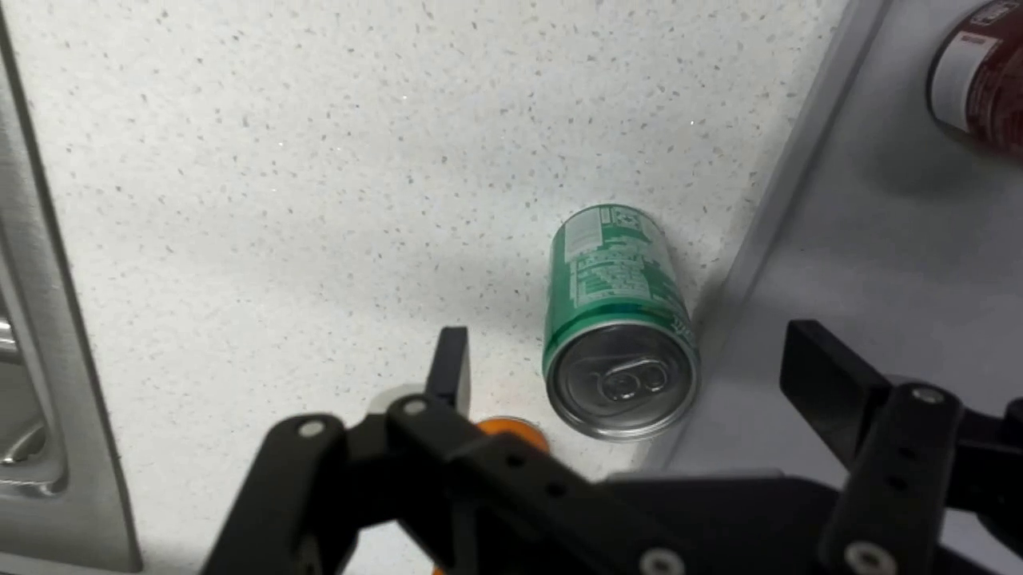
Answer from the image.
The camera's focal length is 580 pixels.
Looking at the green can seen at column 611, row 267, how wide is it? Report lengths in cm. 5.2 cm
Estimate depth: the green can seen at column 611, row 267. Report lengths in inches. 8.7 in
